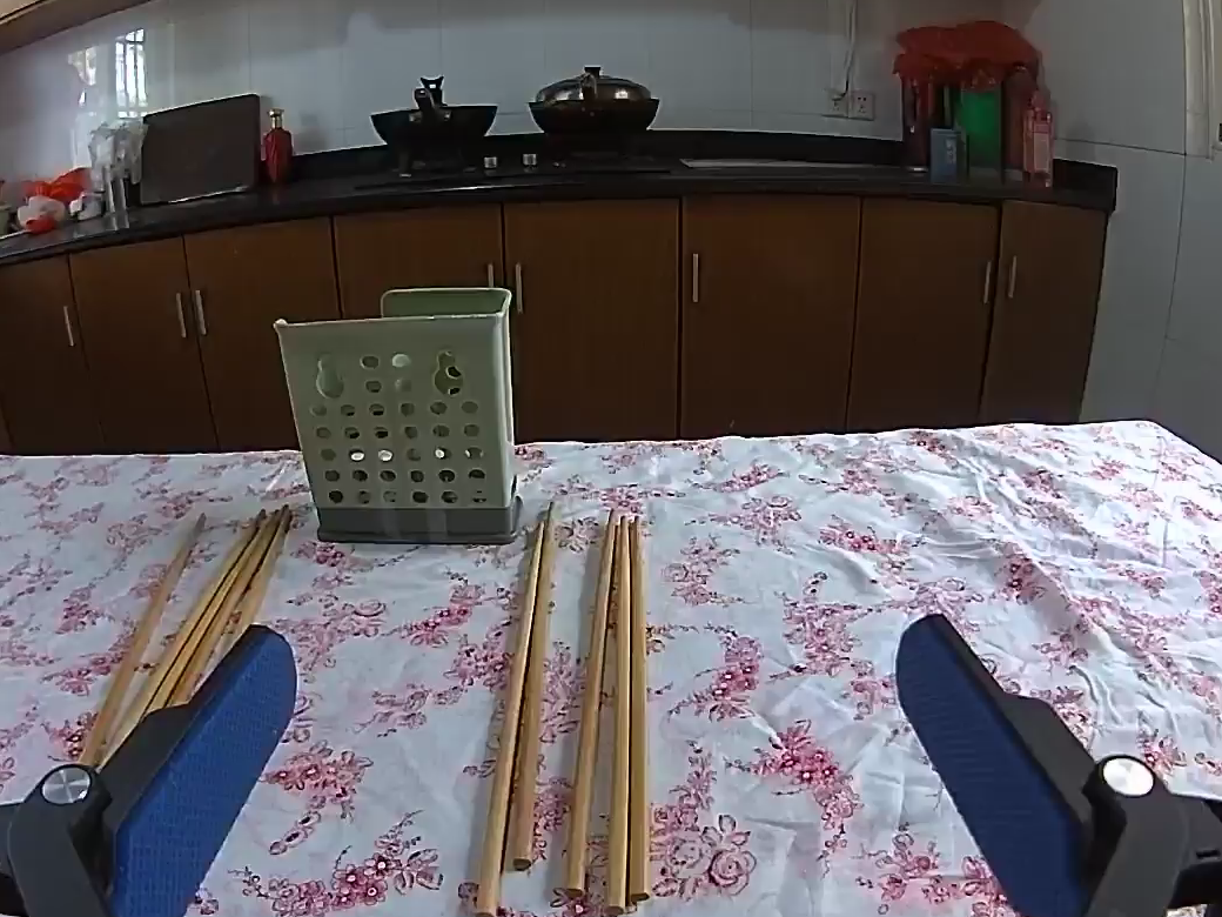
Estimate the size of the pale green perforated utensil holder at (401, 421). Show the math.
Physical span ≈ 15.5 cm
Edge pixels: (392, 292), (402, 542)
Span in the image = sqrt((402 - 392)^2 + (542 - 292)^2) = 250 px
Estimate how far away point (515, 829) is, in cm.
23.9
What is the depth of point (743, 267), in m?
1.545
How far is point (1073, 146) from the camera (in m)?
1.623
